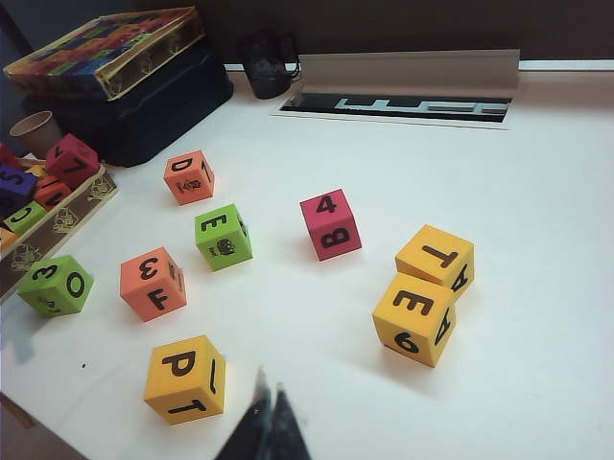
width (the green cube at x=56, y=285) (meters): 0.077
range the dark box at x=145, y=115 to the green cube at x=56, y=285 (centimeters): 34.3
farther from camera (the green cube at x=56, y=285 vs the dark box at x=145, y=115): dark box
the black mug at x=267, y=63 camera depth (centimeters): 78.6
